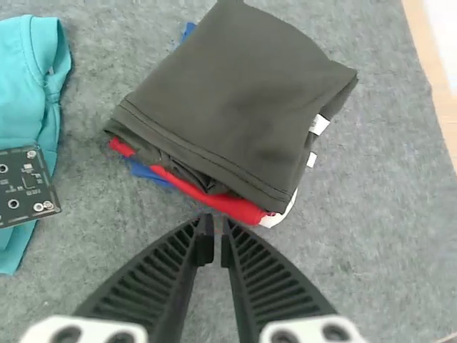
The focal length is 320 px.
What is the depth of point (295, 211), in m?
0.331
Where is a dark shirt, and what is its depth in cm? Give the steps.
Location: (235, 100)
Endpoints: (161, 61), (310, 146)
Size in pixels = √((310 - 161)² + (146 - 61)²) = 172 px
Physical size ≈ 14.1 cm
Distance from the camera = focal length · physical size / size in pixels = 320 · 14.1 / 172 = 26.2 cm
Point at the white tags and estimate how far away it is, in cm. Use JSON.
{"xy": [318, 126], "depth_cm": 26.4}
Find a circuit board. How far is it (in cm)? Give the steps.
Location: (25, 186)
Endpoints: (18, 148), (30, 219)
Size in pixels = √((30 - 18)² + (219 - 148)²) = 72 px
Physical size ≈ 3.7 cm
Distance from the camera = focal length · physical size / size in pixels = 320 · 3.7 / 72 = 16.4 cm
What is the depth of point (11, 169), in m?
0.162
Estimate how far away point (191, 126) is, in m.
0.258
